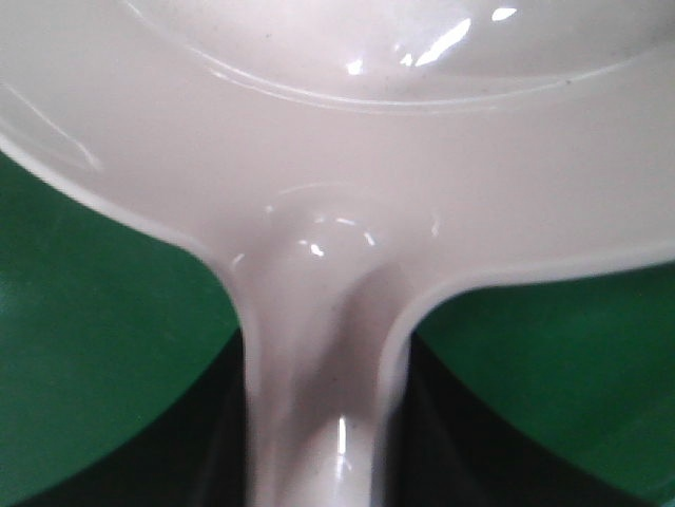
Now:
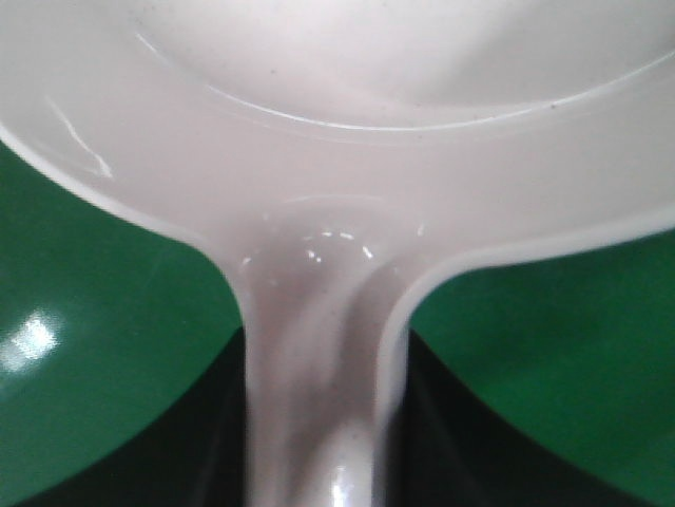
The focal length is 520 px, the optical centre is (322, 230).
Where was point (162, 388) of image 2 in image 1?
[62, 373]
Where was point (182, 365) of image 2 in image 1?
[86, 346]
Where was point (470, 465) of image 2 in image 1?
on the gripper
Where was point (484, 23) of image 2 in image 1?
out of view
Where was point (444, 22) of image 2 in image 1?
out of view
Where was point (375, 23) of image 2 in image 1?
out of view
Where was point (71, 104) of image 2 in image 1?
out of view
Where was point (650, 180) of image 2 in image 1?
out of view
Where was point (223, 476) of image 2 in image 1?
on the gripper
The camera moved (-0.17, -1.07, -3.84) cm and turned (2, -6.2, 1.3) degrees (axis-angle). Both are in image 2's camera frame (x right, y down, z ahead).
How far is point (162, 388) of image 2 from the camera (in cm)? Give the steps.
In image 1: (62, 373)
Lens distortion: small
With the camera's turn undone = (62, 373) rotated by (-2, 6.2, -1.3) degrees = (130, 391)
Parallax in x = 130 - 162 = -32 px
Pixels from centre = 130 - 322 = -192 px
Depth = (focal length * move right - pixels from centre * move ahead) / parallax = (520 * (-0.17) - (-192) * (-3.84)) / (-32) = (-88.4 - 737.28) / (-32) = -825.68 / (-32) = 25.8 cm
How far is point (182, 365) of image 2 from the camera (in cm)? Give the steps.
In image 1: (86, 346)
Lens distortion: small
With the camera's turn undone = (86, 346) rotated by (-2, 6.2, -1.3) degrees = (152, 365)
Parallax in x = 152 - 182 = -30 px
Pixels from centre = 152 - 322 = -170 px
Depth = (focal length * move right - pixels from centre * move ahead) / parallax = (520 * (-0.17) - (-170) * (-3.84)) / (-30) = (-88.4 - 652.8) / (-30) = -741.2 / (-30) = 24.7 cm
